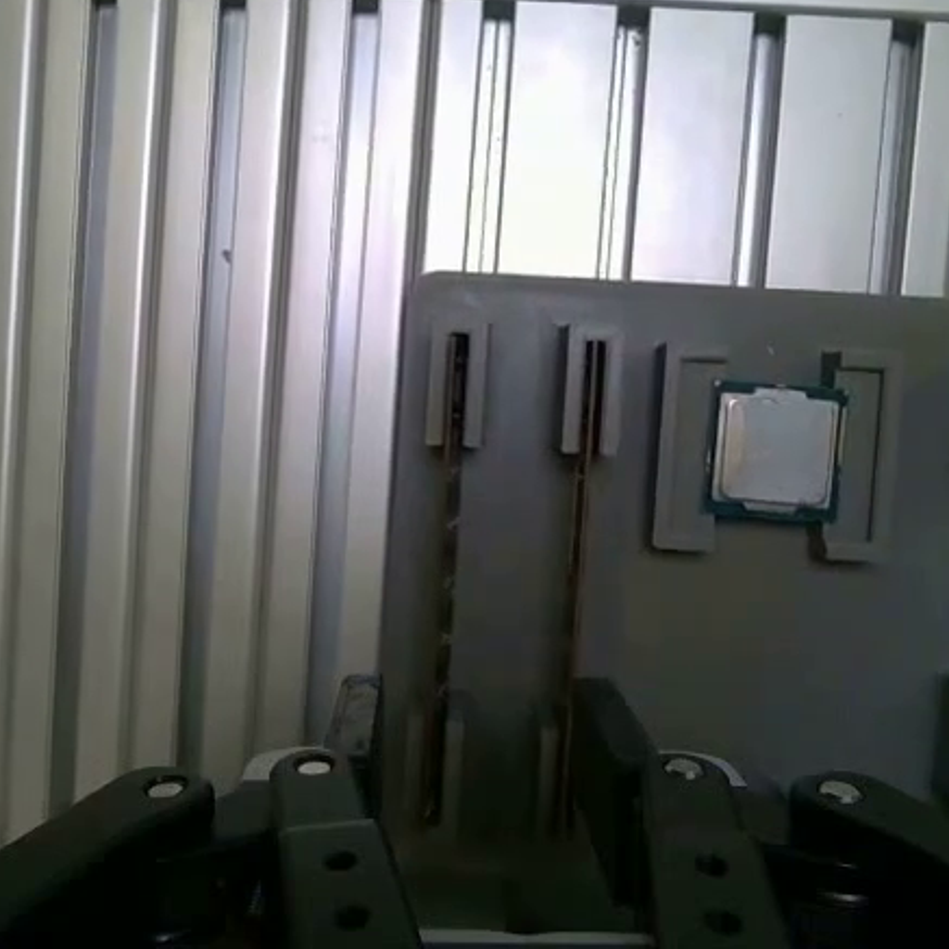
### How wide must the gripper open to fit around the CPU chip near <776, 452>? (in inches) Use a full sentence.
For the CPU chip near <776, 452>, the width is 1.4 inches.

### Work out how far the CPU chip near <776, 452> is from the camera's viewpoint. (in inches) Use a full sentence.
In this image, the depth of the CPU chip near <776, 452> is roughly 9.0 inches.

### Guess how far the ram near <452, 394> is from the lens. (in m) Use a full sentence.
In this image, the depth of the ram near <452, 394> is roughly 0.234 meters.

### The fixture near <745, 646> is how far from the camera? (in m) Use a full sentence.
The z-distance from the camera to the fixture near <745, 646> is 0.244 meters.

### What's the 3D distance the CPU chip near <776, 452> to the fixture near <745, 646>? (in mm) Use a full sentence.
The straight-line distance between the CPU chip near <776, 452> and the fixture near <745, 646> is 57 millimeters.

